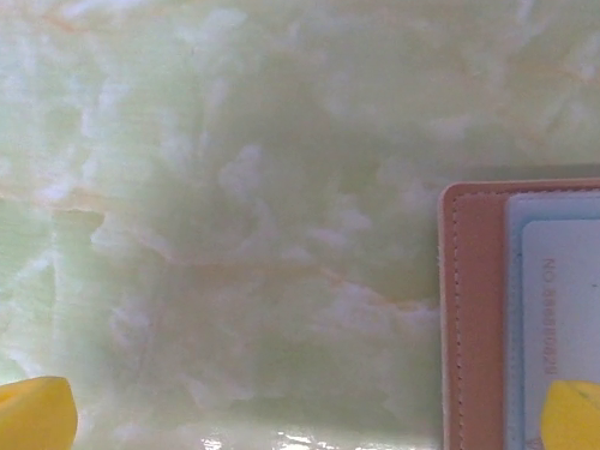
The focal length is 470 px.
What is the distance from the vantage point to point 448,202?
0.395 ft

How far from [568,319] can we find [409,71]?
73mm

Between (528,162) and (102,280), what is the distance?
0.389 feet

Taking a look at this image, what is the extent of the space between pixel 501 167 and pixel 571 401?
0.060 meters

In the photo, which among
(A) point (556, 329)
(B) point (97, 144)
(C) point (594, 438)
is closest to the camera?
(C) point (594, 438)

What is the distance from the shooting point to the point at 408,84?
0.123 m

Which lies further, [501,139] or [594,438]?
[501,139]

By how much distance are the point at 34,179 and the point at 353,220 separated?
0.301ft

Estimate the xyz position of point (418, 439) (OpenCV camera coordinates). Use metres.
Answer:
(0.031, 0.056, 0.121)

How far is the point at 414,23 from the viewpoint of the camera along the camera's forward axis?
0.403 feet

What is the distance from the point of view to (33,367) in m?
0.134

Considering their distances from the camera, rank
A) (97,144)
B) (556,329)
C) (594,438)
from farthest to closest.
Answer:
(97,144) → (556,329) → (594,438)

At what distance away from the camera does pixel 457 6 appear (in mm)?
122

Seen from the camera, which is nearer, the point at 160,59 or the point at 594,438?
the point at 594,438

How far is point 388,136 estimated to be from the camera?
0.123m

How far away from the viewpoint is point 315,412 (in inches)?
4.91

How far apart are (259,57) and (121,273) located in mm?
71

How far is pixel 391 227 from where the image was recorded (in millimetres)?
123

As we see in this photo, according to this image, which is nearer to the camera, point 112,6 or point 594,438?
point 594,438

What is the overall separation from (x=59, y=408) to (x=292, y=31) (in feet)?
0.342

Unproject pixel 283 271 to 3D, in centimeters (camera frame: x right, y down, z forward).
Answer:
(-0.4, 1.2, 12.6)

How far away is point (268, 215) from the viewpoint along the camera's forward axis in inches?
4.99

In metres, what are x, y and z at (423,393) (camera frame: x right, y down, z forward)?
(0.032, 0.043, 0.121)
